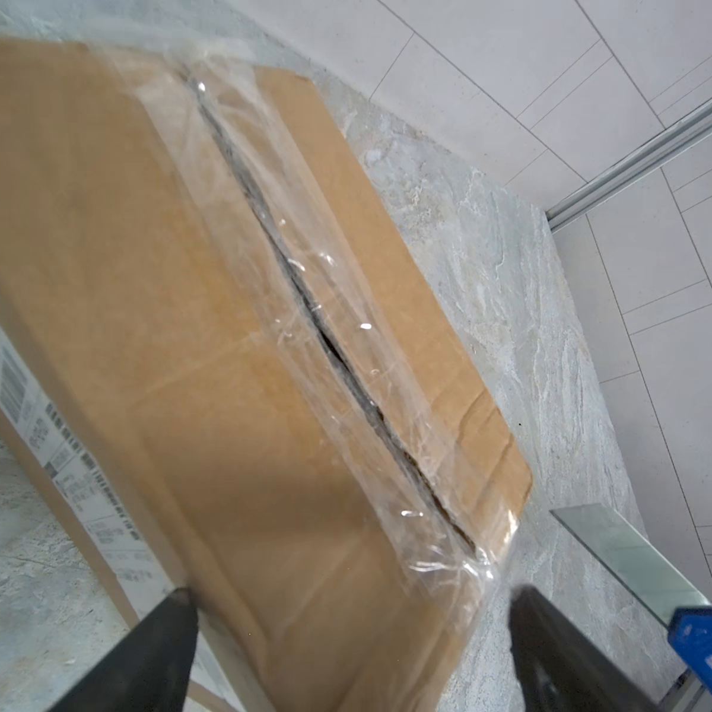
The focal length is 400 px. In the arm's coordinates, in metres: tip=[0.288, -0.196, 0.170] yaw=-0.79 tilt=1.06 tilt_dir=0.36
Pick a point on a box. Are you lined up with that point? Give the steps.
Box: pixel (231, 391)
Spot straight below the gripper: (338, 609)
Offset right in the image ≈ -0.034 m
Offset up in the image ≈ 0.045 m
Image right, in the arm's axes = (cos(yaw), sin(yaw)) = (cos(-0.79), sin(-0.79)) = (0.704, -0.710)
Image up, in the arm's axes = (-sin(yaw), cos(yaw)) = (0.710, 0.704)
Move = offset right × image right + offset up × image up = -0.034 × (0.704, -0.710) + 0.045 × (0.710, 0.704) = (0.008, 0.056) m
Goal = tip + move = (0.288, -0.196) + (0.008, 0.056) = (0.296, -0.140) m
Distance to move = √(0.008² + 0.056²) = 0.057 m
Lined up (within 0.02 m)? 0.057 ≥ 0.02, so no
